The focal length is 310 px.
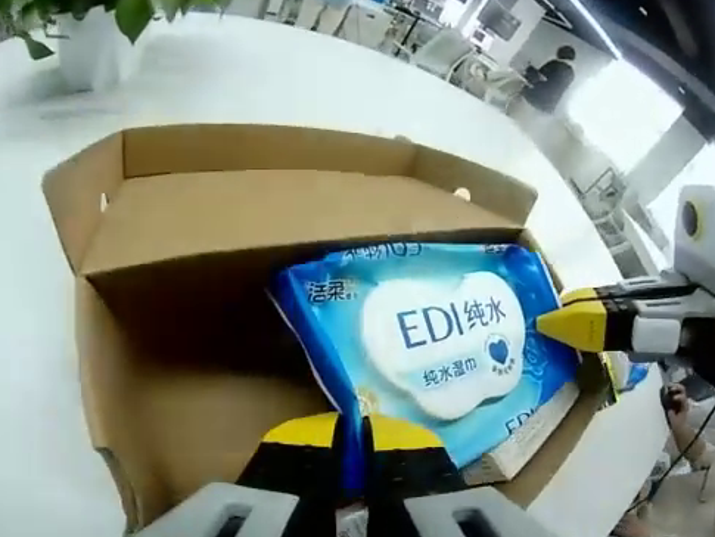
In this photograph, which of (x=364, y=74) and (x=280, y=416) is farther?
(x=364, y=74)

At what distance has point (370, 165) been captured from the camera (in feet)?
1.008

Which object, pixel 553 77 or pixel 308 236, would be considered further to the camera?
pixel 553 77

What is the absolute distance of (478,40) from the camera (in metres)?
2.514

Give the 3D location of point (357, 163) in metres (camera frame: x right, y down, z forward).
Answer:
(0.000, -0.105, 0.298)

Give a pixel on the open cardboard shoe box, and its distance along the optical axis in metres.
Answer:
(238, 204), 0.162 metres

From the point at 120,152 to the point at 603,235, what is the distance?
2.647m

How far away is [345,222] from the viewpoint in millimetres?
157

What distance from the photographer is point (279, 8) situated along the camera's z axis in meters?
2.129

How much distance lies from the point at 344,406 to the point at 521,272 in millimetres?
144

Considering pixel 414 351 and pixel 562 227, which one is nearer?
pixel 414 351

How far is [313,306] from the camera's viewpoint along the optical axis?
4.86 inches

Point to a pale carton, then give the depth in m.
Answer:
(531, 438), 0.146 m

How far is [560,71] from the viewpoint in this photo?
83.82 inches

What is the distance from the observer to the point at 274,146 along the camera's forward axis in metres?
0.248

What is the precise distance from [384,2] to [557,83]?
253.3 centimetres

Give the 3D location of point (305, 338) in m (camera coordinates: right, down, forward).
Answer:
(-0.020, 0.027, 0.118)

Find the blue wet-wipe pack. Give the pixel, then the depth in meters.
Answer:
(437, 337), 0.135 meters

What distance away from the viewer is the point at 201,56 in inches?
15.15

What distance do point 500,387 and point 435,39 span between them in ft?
7.959
